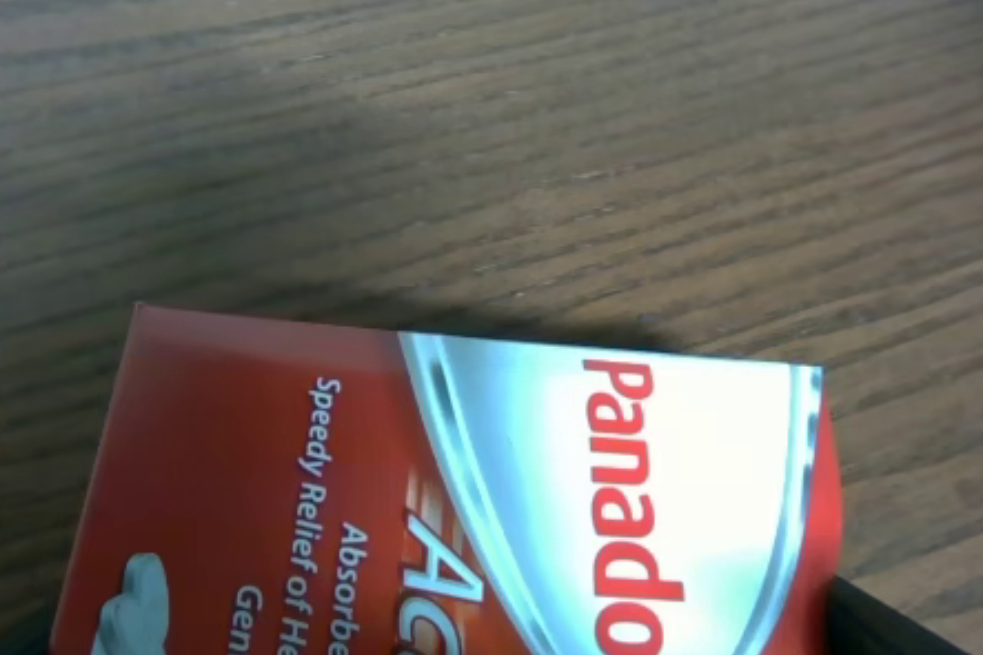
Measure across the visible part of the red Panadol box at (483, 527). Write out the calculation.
True size: about 8.4 cm
Edge pixels: (80, 527), (837, 527)
Size in the image = 837 - 80 = 757 px
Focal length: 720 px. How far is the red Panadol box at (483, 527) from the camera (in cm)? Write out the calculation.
Depth = focal length * true size / size in the image = 720 * 8.4 / 757 = 8.0 cm
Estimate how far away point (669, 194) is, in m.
0.14
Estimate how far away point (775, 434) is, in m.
0.08
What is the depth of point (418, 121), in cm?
14.2
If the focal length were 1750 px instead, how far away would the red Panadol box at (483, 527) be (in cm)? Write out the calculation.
Depth = focal length * true size / size in the image = 1750 * 8.4 / 757 = 19.4 cm
